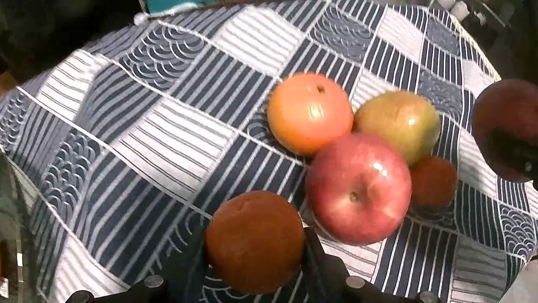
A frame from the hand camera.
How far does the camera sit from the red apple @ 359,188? 13.5 cm
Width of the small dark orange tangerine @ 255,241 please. 4.1 cm
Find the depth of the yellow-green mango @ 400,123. 16.3 cm
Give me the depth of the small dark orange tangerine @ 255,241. 9.7 cm
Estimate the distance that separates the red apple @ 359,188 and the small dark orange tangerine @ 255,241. 7.2 cm
